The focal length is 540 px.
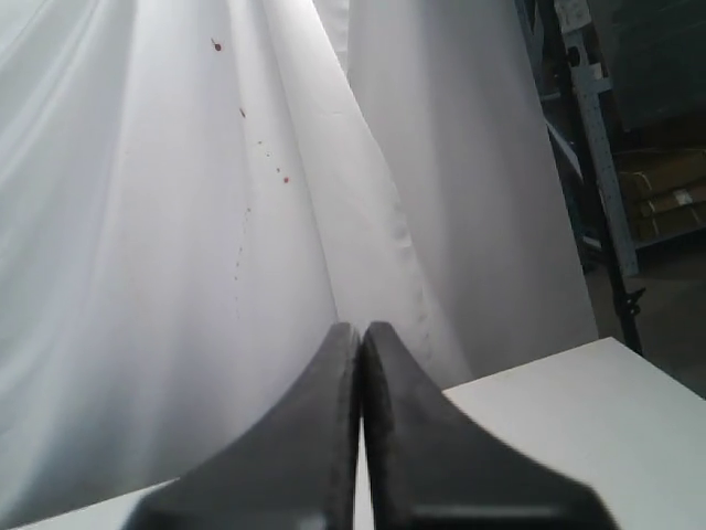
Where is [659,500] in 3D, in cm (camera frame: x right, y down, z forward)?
(24.4, 20.6, 43.7)

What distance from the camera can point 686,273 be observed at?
290.1 cm

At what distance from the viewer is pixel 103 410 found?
95.7 centimetres

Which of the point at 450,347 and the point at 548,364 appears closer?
the point at 548,364

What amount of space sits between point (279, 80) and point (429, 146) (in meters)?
0.266

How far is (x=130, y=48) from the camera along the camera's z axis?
888mm

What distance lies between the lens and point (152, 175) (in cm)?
91.0

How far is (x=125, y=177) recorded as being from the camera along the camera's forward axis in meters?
0.910

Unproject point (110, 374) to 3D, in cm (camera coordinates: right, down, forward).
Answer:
(-41.9, 22.8, 94.9)

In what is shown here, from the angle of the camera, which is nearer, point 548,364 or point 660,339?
point 548,364

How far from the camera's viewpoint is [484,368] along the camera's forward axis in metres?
0.912

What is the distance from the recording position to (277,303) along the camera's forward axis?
0.915 metres

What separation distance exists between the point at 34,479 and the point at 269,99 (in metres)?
0.787

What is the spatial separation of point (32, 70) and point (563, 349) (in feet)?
3.237

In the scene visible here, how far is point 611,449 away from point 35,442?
0.930m

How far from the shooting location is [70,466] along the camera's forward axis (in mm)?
972
